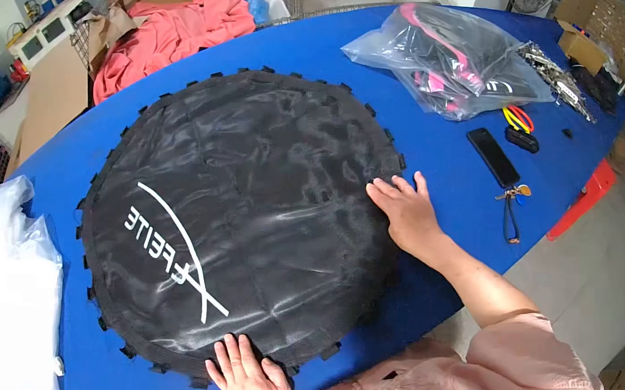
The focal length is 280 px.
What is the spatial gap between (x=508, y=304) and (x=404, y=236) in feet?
0.680

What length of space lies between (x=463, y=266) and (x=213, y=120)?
0.620 metres

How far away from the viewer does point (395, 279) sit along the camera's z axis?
17.63 inches

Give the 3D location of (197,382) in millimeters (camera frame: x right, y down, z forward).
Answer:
(-195, 309, 351)

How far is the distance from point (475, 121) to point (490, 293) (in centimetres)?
47.9

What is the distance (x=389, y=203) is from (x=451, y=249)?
0.132 metres

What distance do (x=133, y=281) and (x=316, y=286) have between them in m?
0.357

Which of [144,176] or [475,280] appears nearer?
[475,280]

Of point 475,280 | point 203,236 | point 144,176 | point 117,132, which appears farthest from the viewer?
point 117,132

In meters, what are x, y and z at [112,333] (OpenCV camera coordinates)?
(-0.393, 0.261, 0.379)

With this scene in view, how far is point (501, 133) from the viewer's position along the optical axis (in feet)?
1.974

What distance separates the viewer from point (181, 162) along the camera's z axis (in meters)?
0.573

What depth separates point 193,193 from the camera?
53.7cm

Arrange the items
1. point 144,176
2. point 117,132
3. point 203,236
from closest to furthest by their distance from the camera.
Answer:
point 203,236 < point 144,176 < point 117,132

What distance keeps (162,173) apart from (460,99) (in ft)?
2.339

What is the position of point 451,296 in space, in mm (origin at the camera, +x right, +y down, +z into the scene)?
(263, 190, 450)

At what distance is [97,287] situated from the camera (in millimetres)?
421

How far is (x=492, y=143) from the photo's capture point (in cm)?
58.3

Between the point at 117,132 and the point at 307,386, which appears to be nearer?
the point at 307,386

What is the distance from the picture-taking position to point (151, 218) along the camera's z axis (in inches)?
19.91

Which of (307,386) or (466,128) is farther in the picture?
(466,128)

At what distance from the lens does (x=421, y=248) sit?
0.409 metres

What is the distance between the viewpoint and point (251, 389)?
32.2 centimetres
